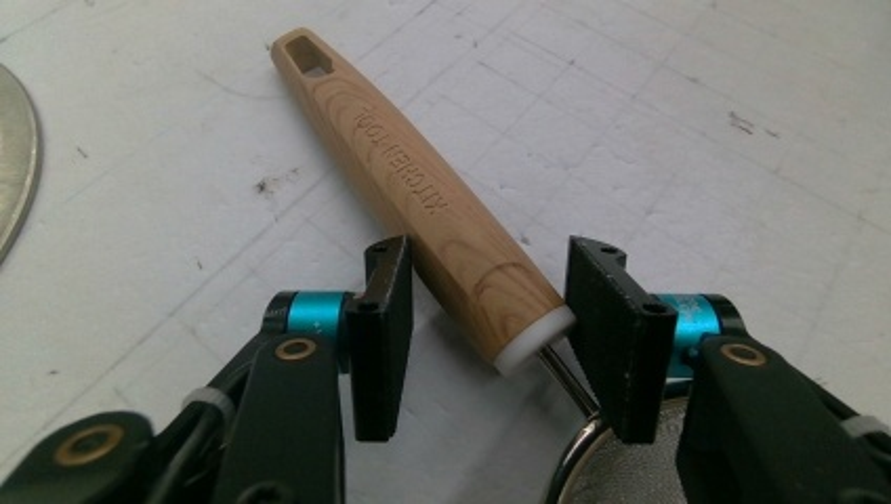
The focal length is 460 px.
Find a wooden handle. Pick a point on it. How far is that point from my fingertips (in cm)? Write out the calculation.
Where the fingertips would meet: at (484, 282), depth ≈ 11.4 cm
Wooden handle: at (492, 290), depth ≈ 9.0 cm
Ahead = object depth − fingertip depth = 9.0 − 11.4 = -2.4 cm
Right of the fingertips ≈ 0.0 cm
Down from the fingertips ≈ 0.0 cm
Distance = √(ahead² + right² + down²) = √((-2.4)² + 0.0² + 0.0²) = 2.4 cm
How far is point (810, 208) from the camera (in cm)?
12.9
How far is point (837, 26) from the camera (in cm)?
16.5
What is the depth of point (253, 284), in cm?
11.6
